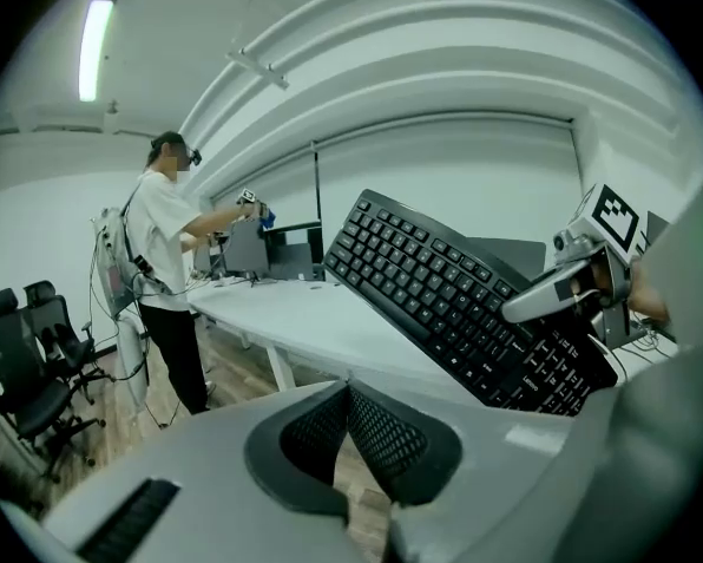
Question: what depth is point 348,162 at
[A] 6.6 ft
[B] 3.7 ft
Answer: [B]

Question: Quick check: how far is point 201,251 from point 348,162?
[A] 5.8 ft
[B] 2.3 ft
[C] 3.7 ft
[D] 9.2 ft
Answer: [A]

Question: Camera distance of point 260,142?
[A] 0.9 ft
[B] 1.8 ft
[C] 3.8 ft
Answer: [C]

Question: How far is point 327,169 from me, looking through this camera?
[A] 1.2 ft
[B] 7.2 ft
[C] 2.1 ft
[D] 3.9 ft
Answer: [D]

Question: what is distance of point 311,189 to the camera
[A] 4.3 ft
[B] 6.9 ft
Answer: [A]

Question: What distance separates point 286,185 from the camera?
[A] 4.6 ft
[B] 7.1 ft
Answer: [A]

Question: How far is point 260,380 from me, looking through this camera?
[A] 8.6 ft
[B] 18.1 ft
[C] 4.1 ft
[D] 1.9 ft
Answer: [C]

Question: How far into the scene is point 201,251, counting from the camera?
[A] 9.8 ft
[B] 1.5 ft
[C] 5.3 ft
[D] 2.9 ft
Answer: [C]

